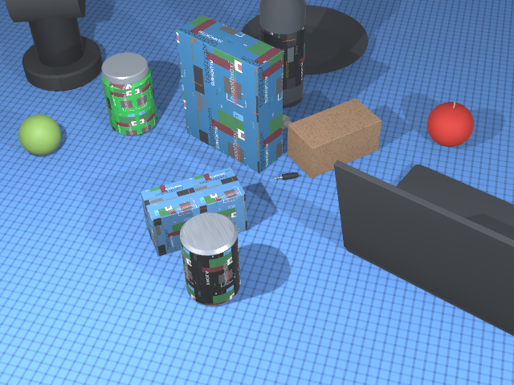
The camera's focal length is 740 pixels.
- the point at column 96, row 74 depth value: 1375 mm
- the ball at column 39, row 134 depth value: 1178 mm
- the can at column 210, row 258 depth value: 924 mm
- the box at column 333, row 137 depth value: 1145 mm
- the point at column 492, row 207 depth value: 1102 mm
